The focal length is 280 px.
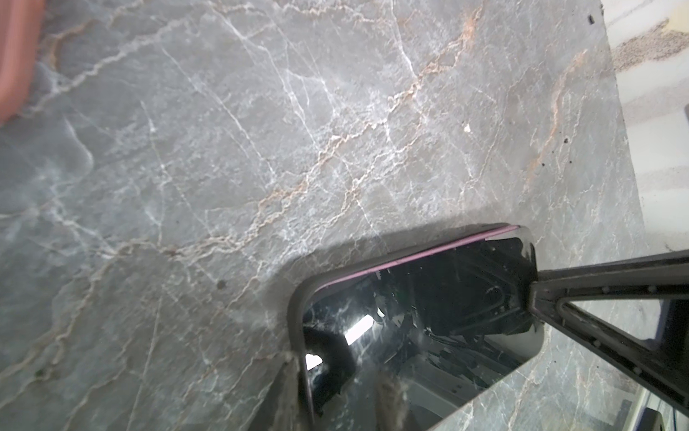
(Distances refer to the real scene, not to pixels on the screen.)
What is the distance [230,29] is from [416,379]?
14.9 centimetres

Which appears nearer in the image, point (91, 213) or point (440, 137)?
point (91, 213)

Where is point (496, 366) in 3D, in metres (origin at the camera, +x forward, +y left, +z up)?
(0.150, -0.080, -0.075)

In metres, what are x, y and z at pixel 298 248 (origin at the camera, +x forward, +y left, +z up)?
(0.107, 0.018, -0.012)

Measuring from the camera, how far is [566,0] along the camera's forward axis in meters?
0.251

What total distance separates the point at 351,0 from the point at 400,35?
30 mm

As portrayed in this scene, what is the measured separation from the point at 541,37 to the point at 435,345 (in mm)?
235

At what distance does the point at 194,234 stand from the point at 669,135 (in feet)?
1.784

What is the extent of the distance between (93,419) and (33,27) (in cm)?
9.7

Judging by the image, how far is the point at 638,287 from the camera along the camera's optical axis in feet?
0.435

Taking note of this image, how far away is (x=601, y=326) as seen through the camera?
0.147 meters

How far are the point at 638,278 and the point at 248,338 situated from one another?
172 millimetres

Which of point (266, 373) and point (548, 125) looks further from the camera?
point (548, 125)

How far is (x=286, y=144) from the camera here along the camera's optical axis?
10.7 centimetres

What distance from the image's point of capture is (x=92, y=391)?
0.074 metres

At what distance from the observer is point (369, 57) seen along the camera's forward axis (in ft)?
0.428

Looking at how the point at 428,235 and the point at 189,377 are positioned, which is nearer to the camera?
the point at 189,377

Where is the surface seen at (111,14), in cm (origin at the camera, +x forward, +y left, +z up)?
(8.0, 6.8, 5.5)

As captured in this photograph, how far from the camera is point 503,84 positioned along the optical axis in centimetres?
19.0

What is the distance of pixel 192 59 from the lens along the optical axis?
91mm

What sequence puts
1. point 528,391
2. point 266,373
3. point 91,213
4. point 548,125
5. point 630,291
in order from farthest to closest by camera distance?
1. point 548,125
2. point 528,391
3. point 630,291
4. point 266,373
5. point 91,213

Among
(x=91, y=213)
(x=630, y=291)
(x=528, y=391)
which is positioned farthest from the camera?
(x=528, y=391)

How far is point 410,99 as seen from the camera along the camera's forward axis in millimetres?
143
